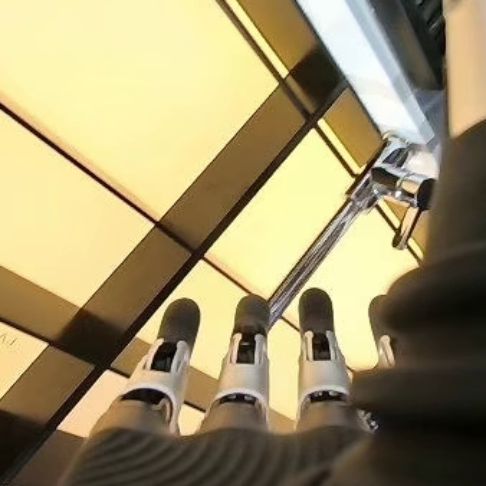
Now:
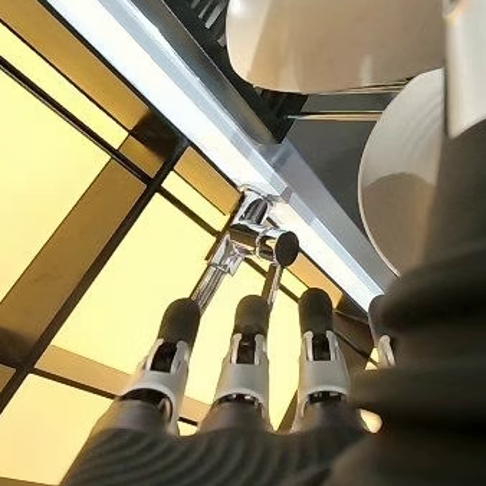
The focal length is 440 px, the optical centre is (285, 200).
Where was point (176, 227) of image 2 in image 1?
[324, 163]
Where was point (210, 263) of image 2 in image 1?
[349, 200]
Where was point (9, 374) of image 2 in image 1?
[183, 260]
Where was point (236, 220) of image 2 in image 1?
[378, 163]
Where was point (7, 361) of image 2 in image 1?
[183, 249]
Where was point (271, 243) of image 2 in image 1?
[412, 187]
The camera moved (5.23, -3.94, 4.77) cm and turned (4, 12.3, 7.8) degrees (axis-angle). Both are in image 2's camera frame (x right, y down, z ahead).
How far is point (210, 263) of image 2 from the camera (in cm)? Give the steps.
In image 1: (349, 200)
Lens distortion: small
Corrected for the turn = (349, 200) rotated by (-4, -12.3, -7.8) degrees = (256, 228)
Shift in x = 256 - 210 = 46 px
Pixels from centre = 256 - 285 = -29 px
Depth = (focal length * move right - pixels from centre * move ahead) / shift = (440 * 5.23 - (-29) * 4.77) / 46 = (2301.2 - (-138.33)) / 46 = 2439.53 / 46 = 53.0 cm
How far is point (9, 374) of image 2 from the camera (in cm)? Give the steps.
In image 1: (183, 260)
Lens distortion: small
Corrected for the turn = (183, 260) rotated by (-4, -12.3, -7.8) degrees = (87, 319)
Shift in x = 87 - 9 = 78 px
Pixels from centre = 87 - 285 = -198 px
Depth = (focal length * move right - pixels from centre * move ahead) / shift = (440 * 5.23 - (-198) * 4.77) / 78 = (2301.2 - (-944.46)) / 78 = 3245.66 / 78 = 41.6 cm
